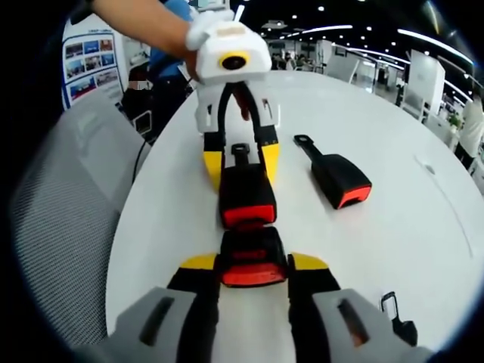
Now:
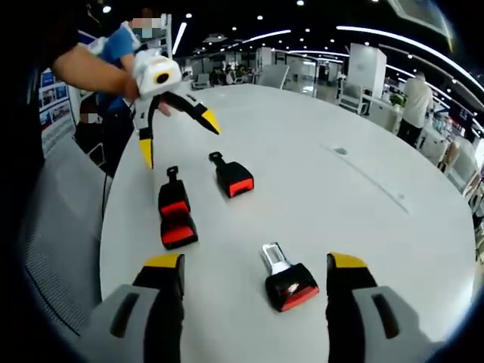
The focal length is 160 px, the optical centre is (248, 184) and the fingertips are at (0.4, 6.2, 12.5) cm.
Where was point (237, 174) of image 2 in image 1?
[349, 175]
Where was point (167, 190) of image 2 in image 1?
[237, 178]
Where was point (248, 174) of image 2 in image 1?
[365, 179]
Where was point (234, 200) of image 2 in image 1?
[340, 211]
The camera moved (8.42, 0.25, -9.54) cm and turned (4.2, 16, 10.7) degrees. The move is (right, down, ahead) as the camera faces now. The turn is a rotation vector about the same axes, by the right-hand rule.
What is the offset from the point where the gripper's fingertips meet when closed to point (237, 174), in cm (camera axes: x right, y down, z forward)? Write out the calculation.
In image 1: (349, 175)
Lens distortion: too large to triangulate
Estimated depth ≈ 27.2 cm
Right of the camera ≈ -2.0 cm
Down from the camera ≈ -1.8 cm
Offset = (right, down, depth) − fingertips = (-2.0, -1.8, 27.2) − (0.4, 6.2, 12.5) = (-2.4, -8.0, 14.7) cm
Between the fingers? no
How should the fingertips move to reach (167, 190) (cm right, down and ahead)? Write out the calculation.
In image 1: (237, 178)
Lens distortion: too large to triangulate
Estimated depth ≈ 24.8 cm
Right of the camera ≈ -13.9 cm
Down from the camera ≈ 0.9 cm
Offset = (right, down, depth) − fingertips = (-13.9, 0.9, 24.8) − (0.4, 6.2, 12.5) = (-14.3, -5.3, 12.3) cm
Between the fingers? no
